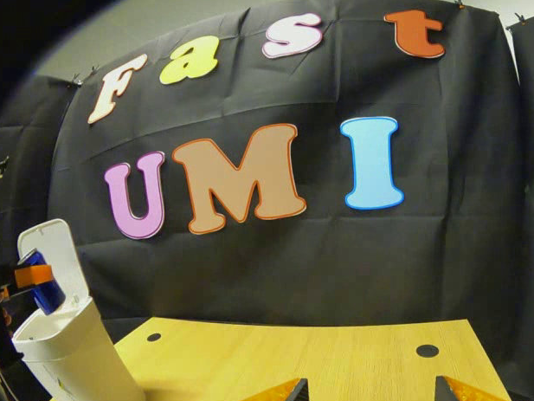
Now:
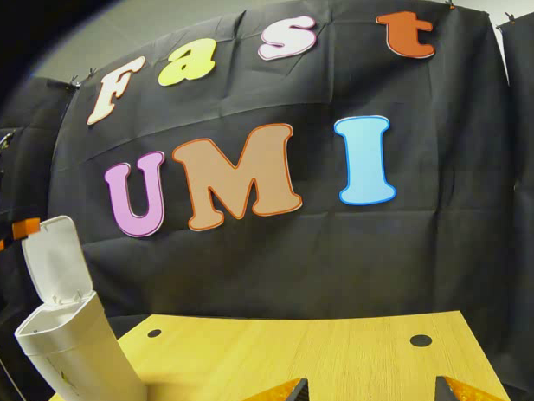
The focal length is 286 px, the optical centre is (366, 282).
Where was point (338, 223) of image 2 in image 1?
[344, 227]
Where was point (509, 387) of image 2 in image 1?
[513, 393]
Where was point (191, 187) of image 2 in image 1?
[192, 189]
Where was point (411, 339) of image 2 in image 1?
[417, 349]
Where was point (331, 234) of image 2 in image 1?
[337, 239]
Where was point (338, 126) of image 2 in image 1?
[345, 127]
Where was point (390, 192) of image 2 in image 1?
[398, 197]
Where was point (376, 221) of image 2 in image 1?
[383, 226]
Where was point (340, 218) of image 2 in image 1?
[346, 223]
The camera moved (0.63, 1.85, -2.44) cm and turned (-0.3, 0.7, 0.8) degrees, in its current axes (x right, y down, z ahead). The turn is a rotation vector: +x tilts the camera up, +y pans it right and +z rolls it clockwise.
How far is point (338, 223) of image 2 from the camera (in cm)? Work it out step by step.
Match in image 1: (344, 227)
Lens distortion: too large to triangulate
Depth by eye ≈ 82.6 cm
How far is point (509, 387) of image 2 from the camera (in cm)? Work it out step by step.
Match in image 1: (513, 393)
Lens distortion: too large to triangulate
Depth by eye ≈ 101.8 cm
